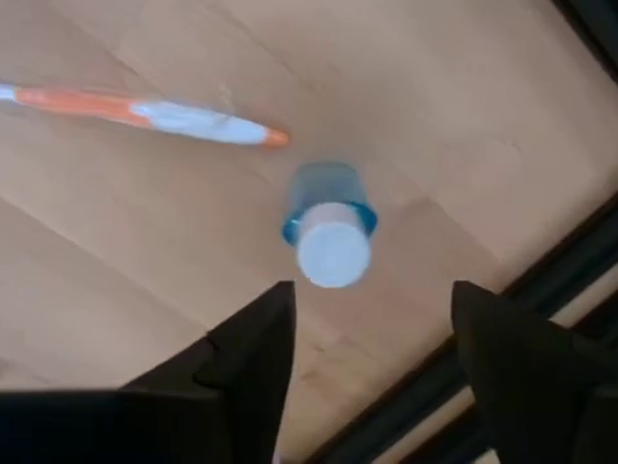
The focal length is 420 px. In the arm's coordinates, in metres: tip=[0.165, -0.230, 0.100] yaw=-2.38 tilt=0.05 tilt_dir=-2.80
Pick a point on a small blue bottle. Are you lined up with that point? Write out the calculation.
Small blue bottle: at (331, 222)
Going straight down, the gripper lands at: (369, 260)
Error right in the picture ≈ -0.012 m
Error up in the picture ≈ 0.012 m
Picture right, in the arm's axes = (cos(yaw), sin(yaw)) = (cos(-2.38), sin(-2.38)) = (-0.724, -0.690)
Picture up, in the arm's axes = (-sin(yaw), cos(yaw)) = (0.690, -0.724)
Move = error right · picture right + error up · picture up = -0.012 · (-0.724, -0.690) + 0.012 · (0.690, -0.724) = (0.017, 0.000) m
Target = tip + move = (0.165, -0.230) + (0.017, 0.000) = (0.182, -0.230) m
Distance to move = √(0.017² + 0.000²) = 0.017 m
Lined up (within 0.02 m)? 0.017 < 0.02, so yes
